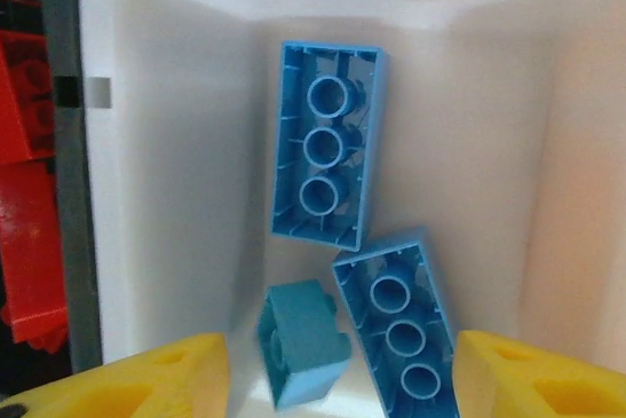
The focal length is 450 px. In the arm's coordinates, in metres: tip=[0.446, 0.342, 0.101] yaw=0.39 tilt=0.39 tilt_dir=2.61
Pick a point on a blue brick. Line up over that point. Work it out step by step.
Blue brick: at (387, 282)
Where the gripper would land: (379, 269)
Error right in the image ~ 0.002 m
Error up in the image ~ -0.005 m
Image right, in the arm's axes = (cos(yaw), sin(yaw)) = (cos(0.39), sin(0.39)) = (0.925, 0.380)
Image up, in the arm's axes = (-sin(yaw), cos(yaw)) = (-0.380, 0.925)
Move = error right * image right + error up * image up = 0.002 * (0.925, 0.380) + (-0.005) * (-0.380, 0.925) = (0.004, -0.004) m
New position = tip + move = (0.446, 0.342) + (0.004, -0.004) = (0.450, 0.338) m
Length of the move = sqrt(0.004**2 + (-0.004)**2) = 0.006 m
Lined up before moving (within 0.02 m)? 0.006 < 0.02, so yes
